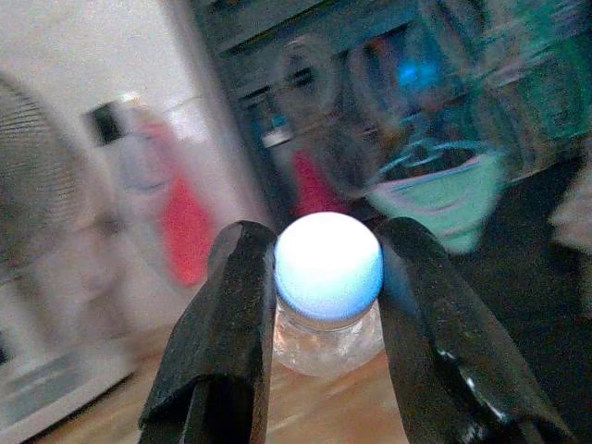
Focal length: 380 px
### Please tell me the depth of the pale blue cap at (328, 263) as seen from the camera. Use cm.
8.7 cm.

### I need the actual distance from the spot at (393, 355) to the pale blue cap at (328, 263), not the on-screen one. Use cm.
2.5 cm.

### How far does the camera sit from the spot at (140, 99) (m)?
0.653 m.

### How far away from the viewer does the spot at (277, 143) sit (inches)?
34.6 in.

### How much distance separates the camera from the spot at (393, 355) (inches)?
3.2 in.

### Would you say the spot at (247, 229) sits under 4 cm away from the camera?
No.

